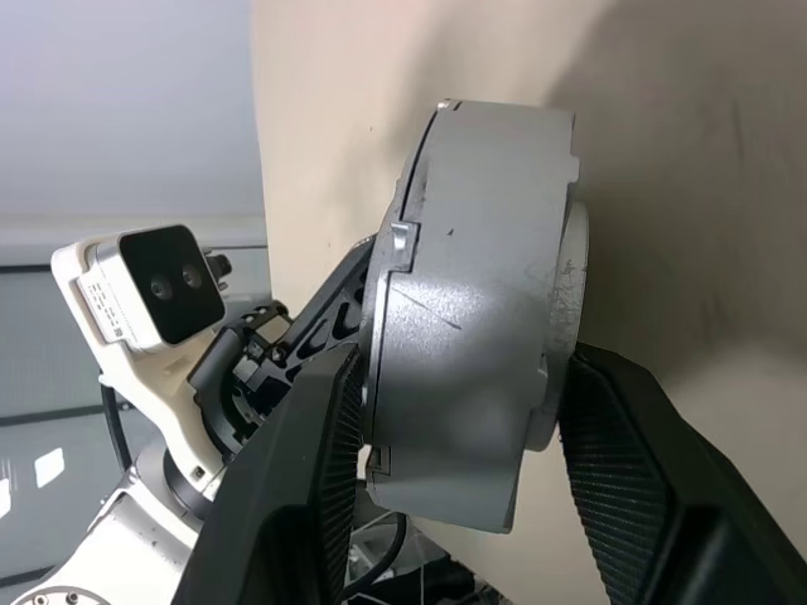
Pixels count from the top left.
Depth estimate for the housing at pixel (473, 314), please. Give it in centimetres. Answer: approx. 8.1 centimetres
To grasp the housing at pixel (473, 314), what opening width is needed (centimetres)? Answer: approx. 3.7 centimetres
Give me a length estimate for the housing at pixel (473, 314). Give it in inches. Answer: approx. 3.2 inches
